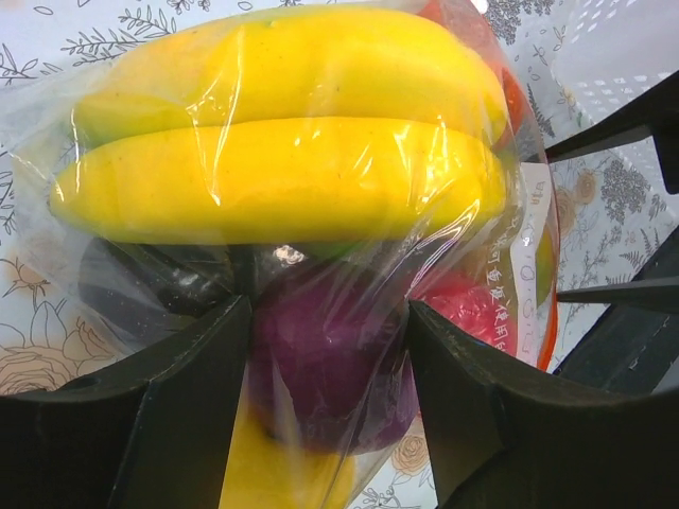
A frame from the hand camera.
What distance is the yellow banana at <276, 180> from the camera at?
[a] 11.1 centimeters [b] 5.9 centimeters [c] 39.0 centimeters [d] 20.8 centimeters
a
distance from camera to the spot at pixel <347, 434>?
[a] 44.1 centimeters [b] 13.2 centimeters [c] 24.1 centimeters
b
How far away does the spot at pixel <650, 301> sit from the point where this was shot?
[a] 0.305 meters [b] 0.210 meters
b
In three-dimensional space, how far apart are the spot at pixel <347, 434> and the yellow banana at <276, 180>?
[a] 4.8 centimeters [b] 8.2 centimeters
b
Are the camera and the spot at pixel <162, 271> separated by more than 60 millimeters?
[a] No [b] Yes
b
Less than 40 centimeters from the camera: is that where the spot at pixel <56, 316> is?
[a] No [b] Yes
b
